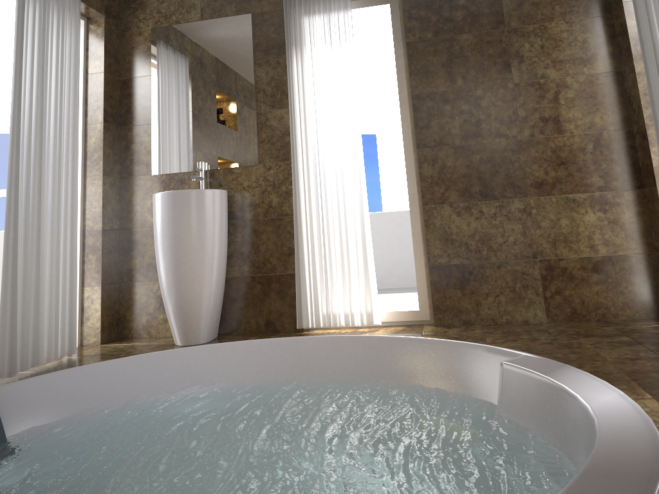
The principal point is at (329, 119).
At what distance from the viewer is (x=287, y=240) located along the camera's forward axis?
3576mm

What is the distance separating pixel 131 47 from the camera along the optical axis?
4.07 m

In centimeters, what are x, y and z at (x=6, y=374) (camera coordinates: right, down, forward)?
(-154, 122, 266)

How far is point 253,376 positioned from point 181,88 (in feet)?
7.66

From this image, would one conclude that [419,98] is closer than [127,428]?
No

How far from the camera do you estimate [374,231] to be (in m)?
6.02

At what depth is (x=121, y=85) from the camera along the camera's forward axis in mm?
4029

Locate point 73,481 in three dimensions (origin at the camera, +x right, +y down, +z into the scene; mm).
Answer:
(-572, 809, 1241)

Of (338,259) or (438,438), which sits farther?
(338,259)

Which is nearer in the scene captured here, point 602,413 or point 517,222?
point 602,413

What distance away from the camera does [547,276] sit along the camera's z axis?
127 inches

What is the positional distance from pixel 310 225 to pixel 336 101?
0.82 m

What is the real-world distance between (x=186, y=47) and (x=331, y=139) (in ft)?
4.13

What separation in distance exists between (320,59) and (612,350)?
2.33m

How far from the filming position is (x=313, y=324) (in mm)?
3393

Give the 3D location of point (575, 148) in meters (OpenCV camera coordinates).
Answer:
(1.47, 0.18, 3.33)

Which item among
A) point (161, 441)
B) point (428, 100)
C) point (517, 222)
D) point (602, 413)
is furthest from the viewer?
point (428, 100)

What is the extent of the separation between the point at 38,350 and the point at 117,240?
0.99 metres

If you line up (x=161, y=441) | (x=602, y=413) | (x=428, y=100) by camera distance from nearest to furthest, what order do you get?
(x=602, y=413)
(x=161, y=441)
(x=428, y=100)

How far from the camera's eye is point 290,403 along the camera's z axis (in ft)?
5.67

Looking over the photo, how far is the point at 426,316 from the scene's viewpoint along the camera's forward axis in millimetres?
3420

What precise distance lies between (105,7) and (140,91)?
2.11ft

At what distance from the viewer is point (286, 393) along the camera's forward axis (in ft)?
6.04
